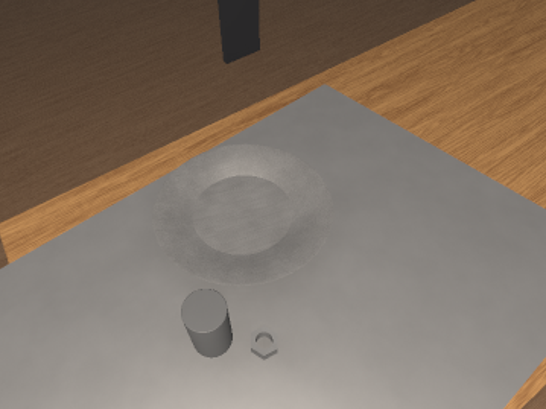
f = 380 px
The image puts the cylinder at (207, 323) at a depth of 31.7 cm.
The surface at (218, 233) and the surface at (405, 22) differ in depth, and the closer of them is the surface at (218, 233).
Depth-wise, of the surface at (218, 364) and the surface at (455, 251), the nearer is the surface at (218, 364).
